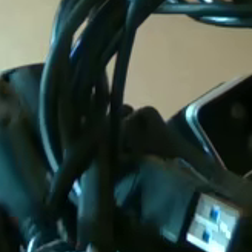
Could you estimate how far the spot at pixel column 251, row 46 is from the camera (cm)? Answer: That's 99.1 centimeters.
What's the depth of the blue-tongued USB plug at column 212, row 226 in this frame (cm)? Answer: Somewhere near 15.4 centimeters.
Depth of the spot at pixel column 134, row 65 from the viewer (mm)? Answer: The spot at pixel column 134, row 65 sits about 1013 millimeters away.
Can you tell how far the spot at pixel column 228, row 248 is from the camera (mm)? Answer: Its depth is about 149 millimeters.
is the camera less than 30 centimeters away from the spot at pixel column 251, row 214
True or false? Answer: true
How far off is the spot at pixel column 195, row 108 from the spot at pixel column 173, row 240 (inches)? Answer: Close to 3.8 inches.
